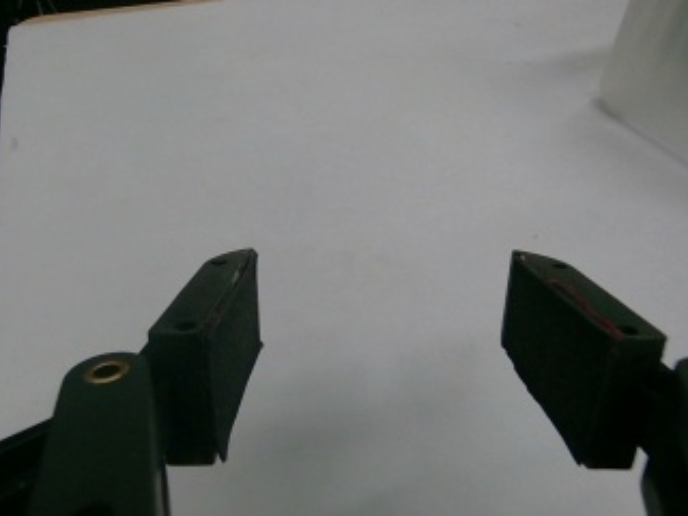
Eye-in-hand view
The camera sees the spot at (650, 196) at a depth of 241 mm.
The camera depth at the spot at (605, 170) is 253 mm.
From the lens, the spot at (224, 158) is about 249 mm away.
The camera depth at the spot at (646, 160) is 261 mm.
The spot at (59, 357) has a depth from the camera of 170 mm.
From the camera's viewpoint, the closer of the spot at (310, 244) and the spot at (256, 140) is the spot at (310, 244).
The direct distance between the spot at (646, 160) and the spot at (650, 196) works out to 33 mm.
The distance separating the spot at (224, 158) and the spot at (605, 170) is roughly 205 mm.
